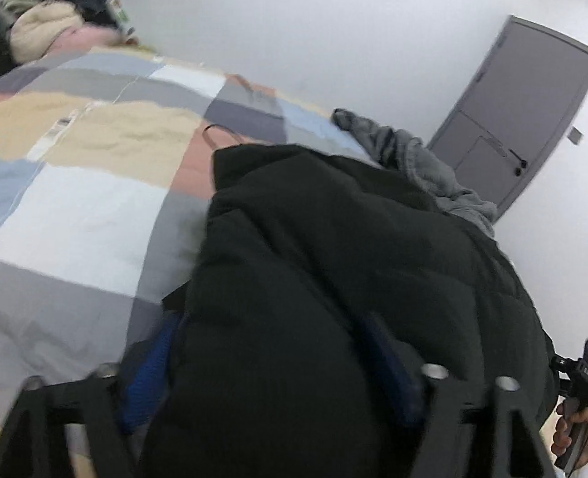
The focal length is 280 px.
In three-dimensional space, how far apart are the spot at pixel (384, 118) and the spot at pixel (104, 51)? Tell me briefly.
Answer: 179 cm or so.
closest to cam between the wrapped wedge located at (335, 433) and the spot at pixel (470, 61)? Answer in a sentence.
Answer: I'd need a view that shows the wrapped wedge, and this one doesn't.
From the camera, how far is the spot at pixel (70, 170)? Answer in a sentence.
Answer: That's 25 cm.
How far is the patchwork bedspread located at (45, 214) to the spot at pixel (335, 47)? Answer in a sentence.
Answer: They're about 176 cm apart.
